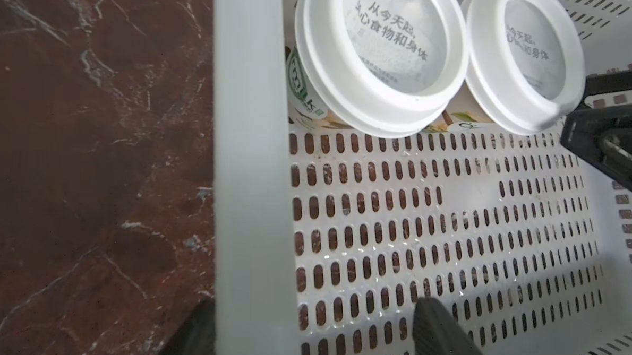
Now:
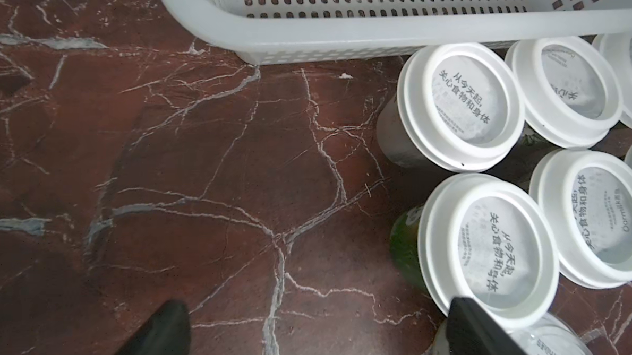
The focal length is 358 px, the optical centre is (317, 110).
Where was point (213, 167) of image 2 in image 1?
out of view
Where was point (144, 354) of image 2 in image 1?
on the gripper
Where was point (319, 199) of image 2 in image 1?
out of view
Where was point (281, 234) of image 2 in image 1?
out of view
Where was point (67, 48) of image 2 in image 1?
out of view
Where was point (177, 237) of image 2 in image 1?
out of view
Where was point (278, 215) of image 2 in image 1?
out of view
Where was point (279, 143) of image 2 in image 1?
out of view
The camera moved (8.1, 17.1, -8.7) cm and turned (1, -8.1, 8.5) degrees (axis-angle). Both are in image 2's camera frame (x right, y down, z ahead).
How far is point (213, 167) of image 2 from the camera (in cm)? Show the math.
Same point in image 1: out of view, so can't triangulate
Depth ≈ 22.5 cm
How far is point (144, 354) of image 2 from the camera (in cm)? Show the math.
Same point in image 1: it moves with the camera, so can't triangulate
Depth ≈ 7.2 cm
